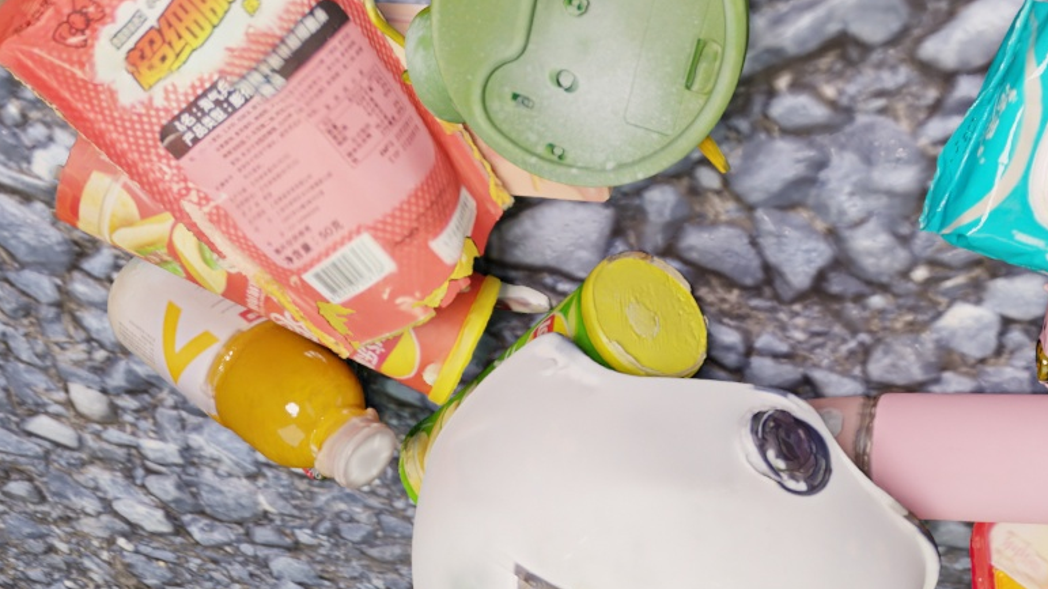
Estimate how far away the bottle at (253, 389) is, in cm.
66.3
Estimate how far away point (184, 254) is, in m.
0.589
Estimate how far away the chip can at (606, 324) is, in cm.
68.4
